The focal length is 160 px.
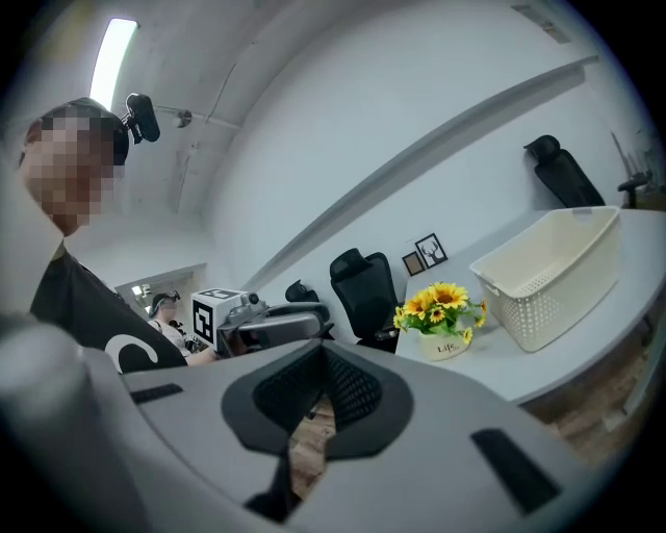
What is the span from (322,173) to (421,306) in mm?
1085

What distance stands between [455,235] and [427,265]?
27.4 cm

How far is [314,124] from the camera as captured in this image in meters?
0.96

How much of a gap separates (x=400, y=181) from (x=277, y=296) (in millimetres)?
1678

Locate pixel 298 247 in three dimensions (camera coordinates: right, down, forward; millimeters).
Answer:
(-297, -170, 1467)

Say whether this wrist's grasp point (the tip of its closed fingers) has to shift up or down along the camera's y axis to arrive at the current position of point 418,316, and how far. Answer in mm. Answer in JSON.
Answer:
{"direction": "down", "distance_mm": 66}

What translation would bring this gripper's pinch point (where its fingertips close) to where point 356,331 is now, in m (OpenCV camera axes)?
(0.221, 0.477, 1.085)

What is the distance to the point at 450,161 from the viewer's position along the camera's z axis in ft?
2.45

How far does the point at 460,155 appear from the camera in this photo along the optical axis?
70.0 centimetres

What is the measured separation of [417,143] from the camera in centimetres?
73.0

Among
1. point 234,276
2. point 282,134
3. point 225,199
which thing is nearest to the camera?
point 282,134

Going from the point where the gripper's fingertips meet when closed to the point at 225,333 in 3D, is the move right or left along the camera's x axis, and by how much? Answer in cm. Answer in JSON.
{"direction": "left", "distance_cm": 12.2}

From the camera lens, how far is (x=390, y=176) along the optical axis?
949 millimetres

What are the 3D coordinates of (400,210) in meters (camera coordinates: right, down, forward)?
(0.479, -0.370, 0.987)

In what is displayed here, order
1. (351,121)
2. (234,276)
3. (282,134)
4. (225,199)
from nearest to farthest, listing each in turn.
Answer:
(351,121), (282,134), (225,199), (234,276)

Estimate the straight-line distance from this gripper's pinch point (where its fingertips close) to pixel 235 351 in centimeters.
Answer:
14.3

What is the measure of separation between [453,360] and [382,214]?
3.165 feet

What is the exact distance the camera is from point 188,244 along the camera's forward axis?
1871 mm

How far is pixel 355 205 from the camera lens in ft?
3.68

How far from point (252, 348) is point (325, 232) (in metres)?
1.19

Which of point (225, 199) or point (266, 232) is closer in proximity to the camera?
point (266, 232)

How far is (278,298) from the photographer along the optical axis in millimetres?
1806

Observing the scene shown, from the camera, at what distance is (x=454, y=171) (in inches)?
29.61

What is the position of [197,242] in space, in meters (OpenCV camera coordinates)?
(-2.023, -0.354, 1.982)

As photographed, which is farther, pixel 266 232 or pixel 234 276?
pixel 234 276

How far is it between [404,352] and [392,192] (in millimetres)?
969

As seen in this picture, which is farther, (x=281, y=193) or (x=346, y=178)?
(x=281, y=193)
